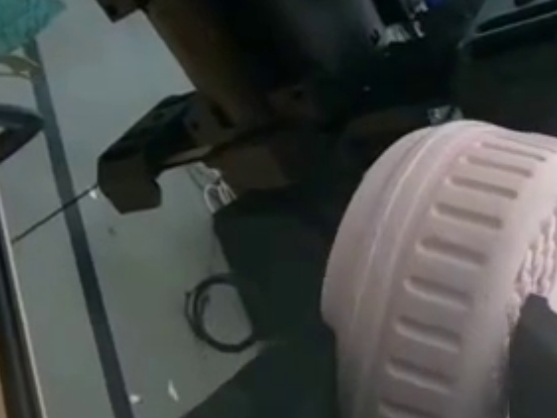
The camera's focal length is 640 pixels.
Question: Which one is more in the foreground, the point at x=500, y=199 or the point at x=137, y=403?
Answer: The point at x=500, y=199 is closer.

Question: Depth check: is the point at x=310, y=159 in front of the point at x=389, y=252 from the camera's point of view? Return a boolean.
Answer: false

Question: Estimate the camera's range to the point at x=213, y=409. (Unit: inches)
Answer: Maybe 2.7 inches.

